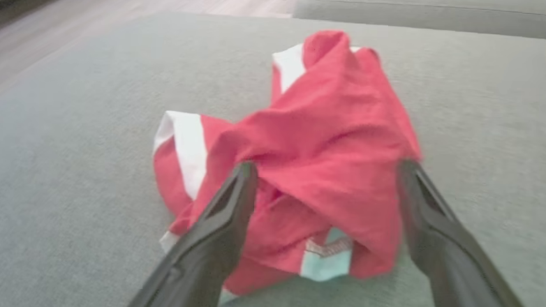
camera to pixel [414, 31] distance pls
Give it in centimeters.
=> about 39.3 centimeters
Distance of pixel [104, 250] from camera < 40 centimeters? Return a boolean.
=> true
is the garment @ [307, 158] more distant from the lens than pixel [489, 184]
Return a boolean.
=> false
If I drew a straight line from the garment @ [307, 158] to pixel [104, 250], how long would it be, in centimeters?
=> about 17.6 centimeters
